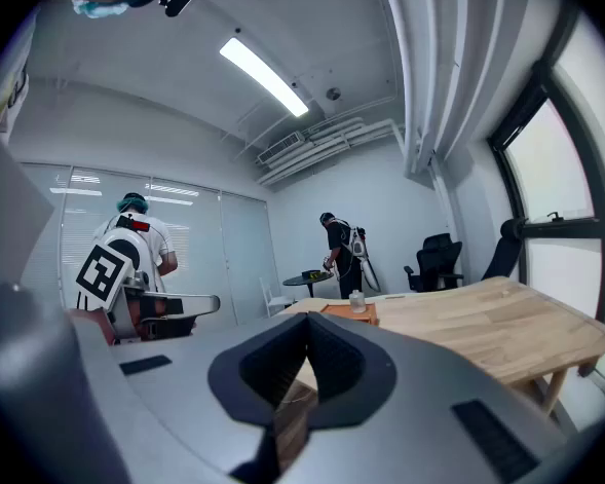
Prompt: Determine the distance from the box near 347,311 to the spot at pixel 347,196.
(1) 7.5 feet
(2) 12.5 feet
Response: 1

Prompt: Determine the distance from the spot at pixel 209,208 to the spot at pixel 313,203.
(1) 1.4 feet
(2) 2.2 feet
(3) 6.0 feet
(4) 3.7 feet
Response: 3

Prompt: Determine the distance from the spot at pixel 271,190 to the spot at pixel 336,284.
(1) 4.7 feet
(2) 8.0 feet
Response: 2

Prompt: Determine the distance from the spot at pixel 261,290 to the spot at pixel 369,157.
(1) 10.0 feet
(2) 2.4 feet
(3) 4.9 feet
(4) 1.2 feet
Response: 1

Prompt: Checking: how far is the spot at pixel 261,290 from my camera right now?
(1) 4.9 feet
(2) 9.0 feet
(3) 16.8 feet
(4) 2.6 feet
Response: 2

